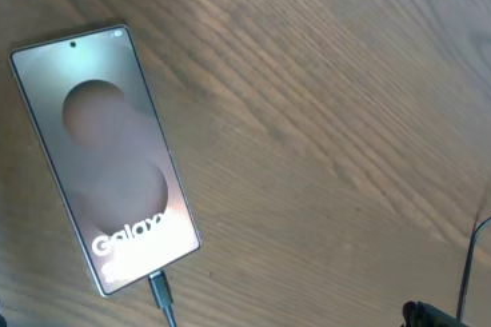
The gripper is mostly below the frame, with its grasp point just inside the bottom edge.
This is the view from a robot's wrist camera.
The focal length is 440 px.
The phone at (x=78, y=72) — depth?
Answer:
10.5 inches
Relative to the hand, does the phone fall on the left or right?
Answer:
left
